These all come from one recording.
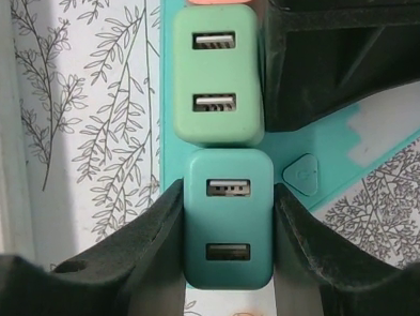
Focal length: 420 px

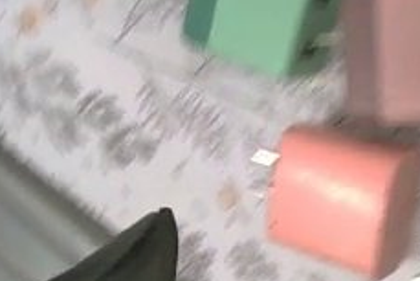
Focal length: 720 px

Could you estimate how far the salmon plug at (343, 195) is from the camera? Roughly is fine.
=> 9 in.
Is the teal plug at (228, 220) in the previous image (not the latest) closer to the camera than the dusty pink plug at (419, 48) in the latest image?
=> Yes.
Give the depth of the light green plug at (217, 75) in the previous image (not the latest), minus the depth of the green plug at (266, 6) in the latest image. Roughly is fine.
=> -4 in.
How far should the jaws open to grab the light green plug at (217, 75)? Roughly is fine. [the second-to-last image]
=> 1 in.
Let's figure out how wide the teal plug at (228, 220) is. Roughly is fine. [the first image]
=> 1 in.
